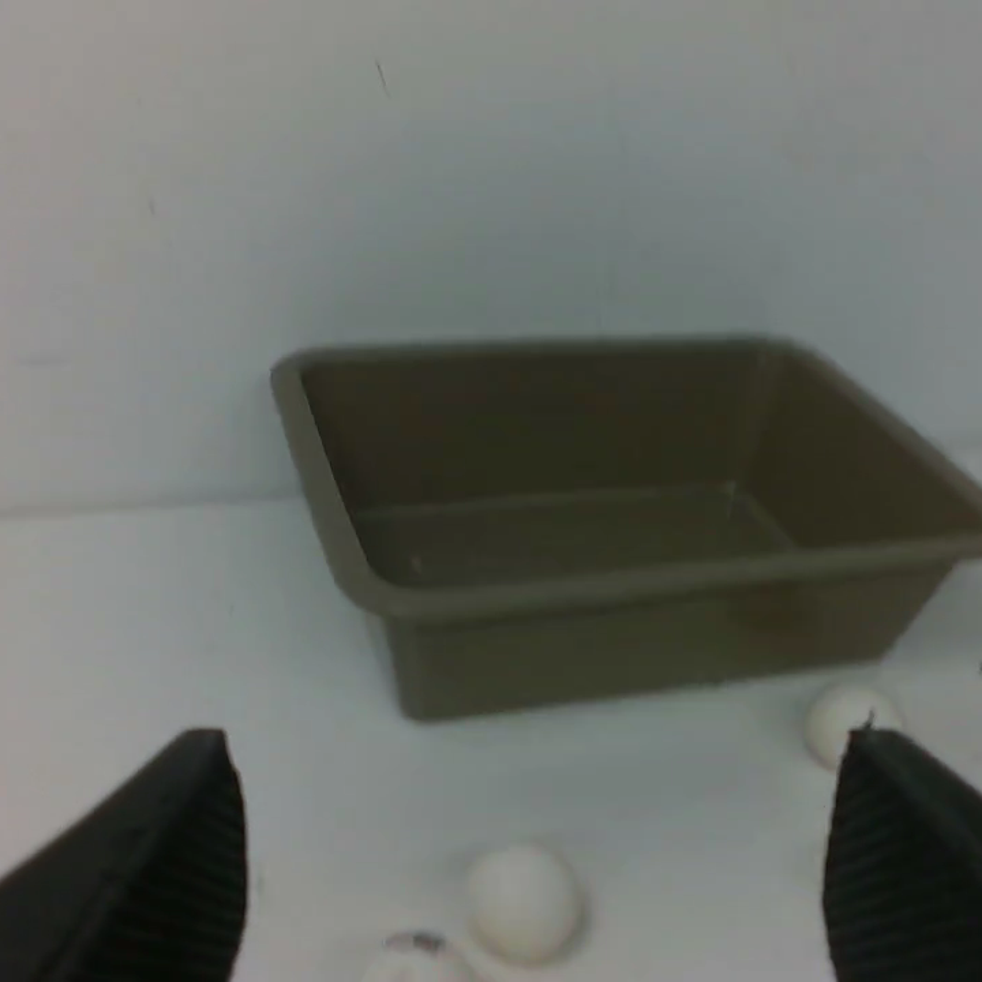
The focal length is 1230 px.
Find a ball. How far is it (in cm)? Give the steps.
Pixel: (524, 888)
Edge pixels: (469, 905), (584, 905)
Apparent span = 584 - 469 = 115 px
Real span ≈ 4.1 cm
Distance from the camera = focal length · real span / apparent span = 1230 · 4.1 / 115 = 43.9 cm
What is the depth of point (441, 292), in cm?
64.2
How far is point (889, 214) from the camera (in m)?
0.704
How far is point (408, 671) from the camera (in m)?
0.502
